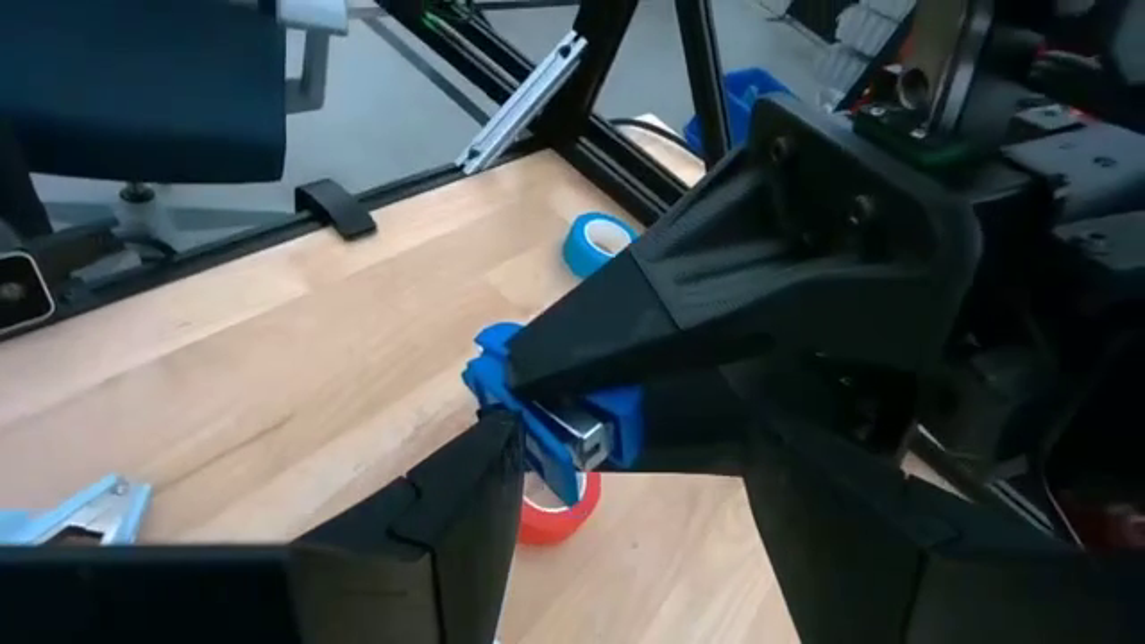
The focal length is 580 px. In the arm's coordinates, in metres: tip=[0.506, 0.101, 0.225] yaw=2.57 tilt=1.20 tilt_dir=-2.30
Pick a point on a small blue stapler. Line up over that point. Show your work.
Small blue stapler: pixel (546, 421)
Going straight down, the gripper lands at: (631, 424)
Offset right in the picture ≈ -0.015 m
Offset up in the picture ≈ -0.001 m
Picture right, in the arm's axes = (cos(yaw), sin(yaw)) = (cos(2.57), sin(2.57)) = (-0.841, 0.541)
Picture up, in the arm's axes = (-sin(yaw), cos(yaw)) = (-0.541, -0.841)
Move = offset right · picture right + offset up · picture up = -0.015 · (-0.841, 0.541) + (-0.001) · (-0.541, -0.841) = (0.013, -0.007) m
New position = tip + move = (0.506, 0.101) + (0.013, -0.007) = (0.519, 0.094) m
Distance to move = √(0.013² + (-0.007)²) = 0.015 m
Already lined up (within 0.02 m)? 0.015 < 0.02, so yes
